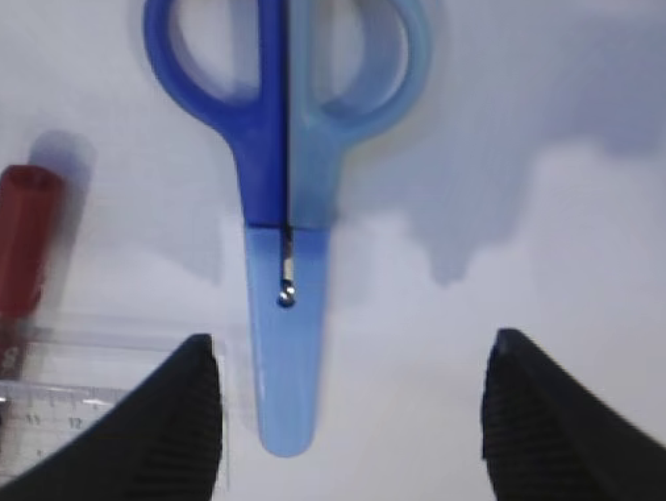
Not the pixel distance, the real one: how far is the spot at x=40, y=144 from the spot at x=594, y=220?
That's roughly 120 millimeters.
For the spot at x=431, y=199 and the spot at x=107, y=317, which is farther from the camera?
My answer is the spot at x=107, y=317.
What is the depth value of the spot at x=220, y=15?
122 millimeters, roughly.
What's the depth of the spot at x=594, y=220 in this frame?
Roughly 140 millimeters from the viewpoint.
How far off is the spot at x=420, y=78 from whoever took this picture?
The camera is 121 millimeters from the spot at x=420, y=78.
